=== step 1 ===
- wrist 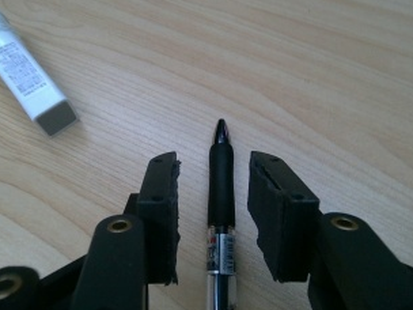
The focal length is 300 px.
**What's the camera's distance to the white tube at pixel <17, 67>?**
14.5 cm

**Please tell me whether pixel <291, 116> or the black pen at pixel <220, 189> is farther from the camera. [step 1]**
pixel <291, 116>

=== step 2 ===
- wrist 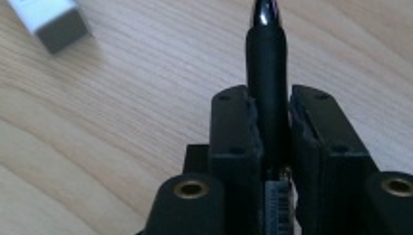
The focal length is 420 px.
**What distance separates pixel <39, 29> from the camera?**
15.0 cm

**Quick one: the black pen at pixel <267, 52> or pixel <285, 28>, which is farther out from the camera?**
pixel <285, 28>

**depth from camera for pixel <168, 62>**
16.3 cm

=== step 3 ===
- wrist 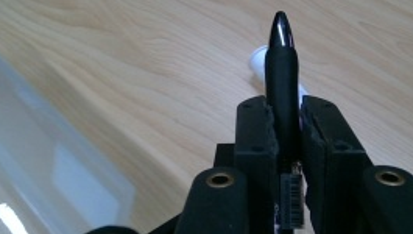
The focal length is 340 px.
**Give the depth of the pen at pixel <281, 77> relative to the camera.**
9.4 cm

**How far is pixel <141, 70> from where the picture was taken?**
29.4 cm

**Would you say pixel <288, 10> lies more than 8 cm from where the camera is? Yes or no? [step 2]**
yes

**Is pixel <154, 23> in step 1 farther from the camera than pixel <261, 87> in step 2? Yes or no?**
yes

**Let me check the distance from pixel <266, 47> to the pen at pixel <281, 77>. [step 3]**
16.6 cm

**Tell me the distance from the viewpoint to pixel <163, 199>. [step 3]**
23.2 cm

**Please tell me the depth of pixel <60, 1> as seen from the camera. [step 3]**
35.9 cm

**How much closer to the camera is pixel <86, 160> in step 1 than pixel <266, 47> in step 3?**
10.8 cm

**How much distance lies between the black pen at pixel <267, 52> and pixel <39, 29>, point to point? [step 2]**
9.4 cm

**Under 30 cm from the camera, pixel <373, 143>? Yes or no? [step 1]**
yes

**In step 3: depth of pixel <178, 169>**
24.2 cm

